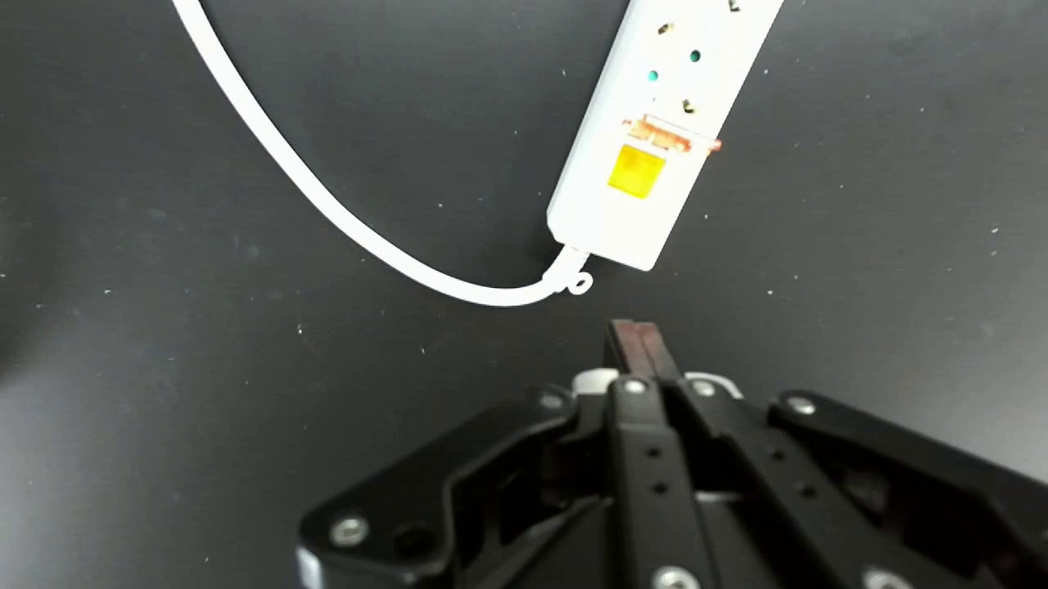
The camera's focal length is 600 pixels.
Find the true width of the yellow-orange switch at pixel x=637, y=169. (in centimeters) 1.9 cm
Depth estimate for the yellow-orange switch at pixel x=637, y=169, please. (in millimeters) 258 mm
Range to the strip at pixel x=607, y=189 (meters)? 0.261 m
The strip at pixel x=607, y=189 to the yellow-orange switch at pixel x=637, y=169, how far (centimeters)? 1.5 cm
